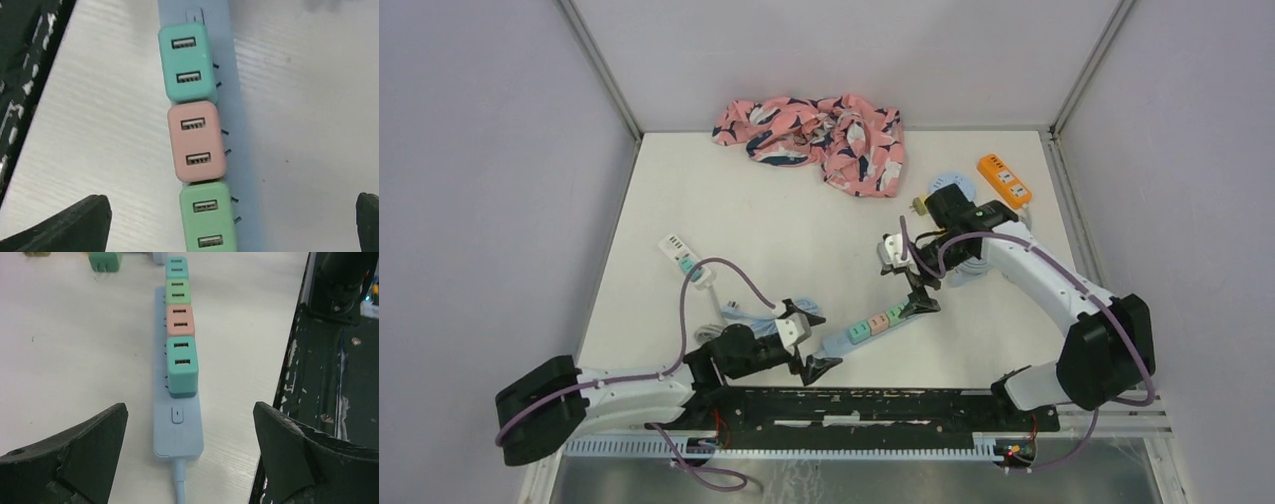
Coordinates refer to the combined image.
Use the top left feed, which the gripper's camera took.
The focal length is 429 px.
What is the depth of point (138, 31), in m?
0.29
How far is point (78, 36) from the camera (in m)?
0.29
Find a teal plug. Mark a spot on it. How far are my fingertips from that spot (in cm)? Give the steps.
Where the fingertips would meet: pixel (230, 201), depth ≈ 15.0 cm
Teal plug: pixel (183, 63), depth ≈ 21.9 cm
Ahead = object depth - fingertip depth = 21.9 - 15.0 = 6.9 cm
Right of the fingertips ≈ -2.5 cm
Down from the fingertips ≈ -6.3 cm
Distance = √(ahead² + right² + down²) = √(6.9² + (-2.5)² + (-6.3)²) = 9.7 cm
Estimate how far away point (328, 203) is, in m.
0.29
